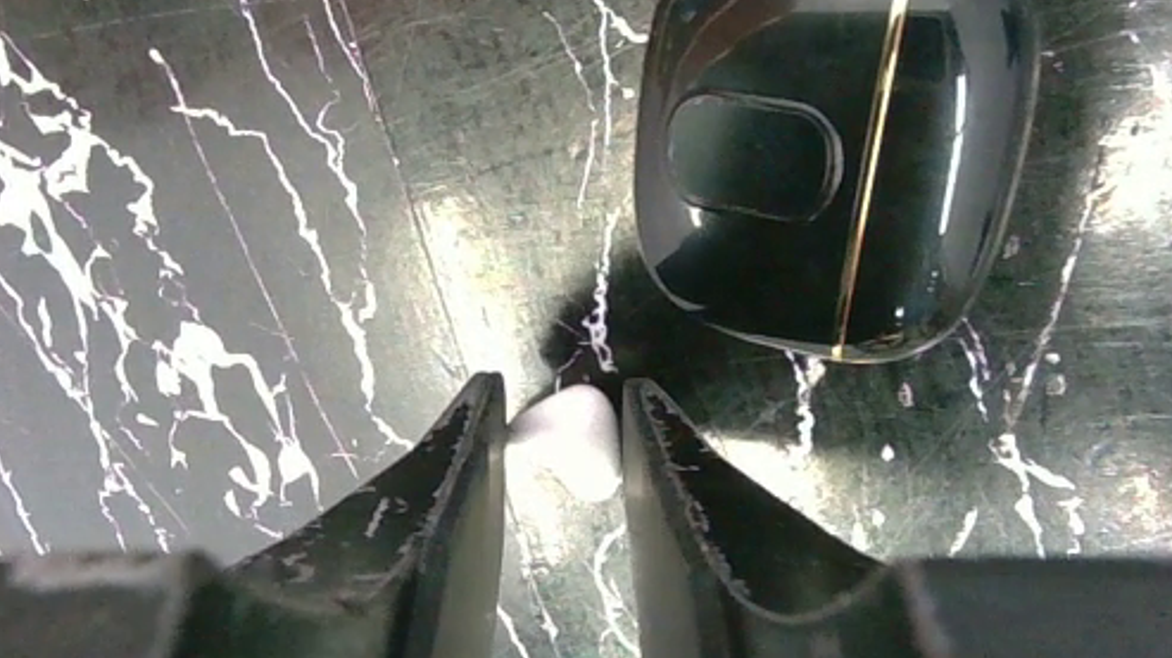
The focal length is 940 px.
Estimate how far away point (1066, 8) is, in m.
0.109
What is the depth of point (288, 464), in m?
0.193
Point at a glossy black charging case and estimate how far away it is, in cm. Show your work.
Position in the image: (837, 96)
Edge pixels: (641, 96), (1021, 160)
Span in pixels = √((1021 − 641)² + (160 − 96)²) = 385 px
Real span ≈ 4.4 cm
Distance = focal length × real span ÷ span in pixels = 940 × 4.4 ÷ 385 = 10.7 cm
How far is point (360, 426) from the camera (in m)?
0.180
